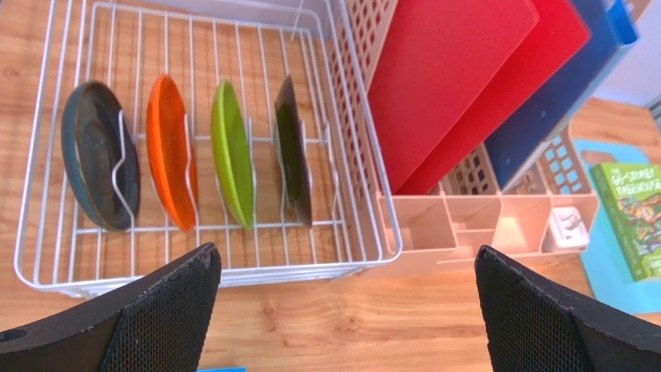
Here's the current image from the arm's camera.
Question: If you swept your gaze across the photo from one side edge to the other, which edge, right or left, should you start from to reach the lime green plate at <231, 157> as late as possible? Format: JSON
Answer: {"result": "right"}

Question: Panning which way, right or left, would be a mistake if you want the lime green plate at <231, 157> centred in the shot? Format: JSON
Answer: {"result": "right"}

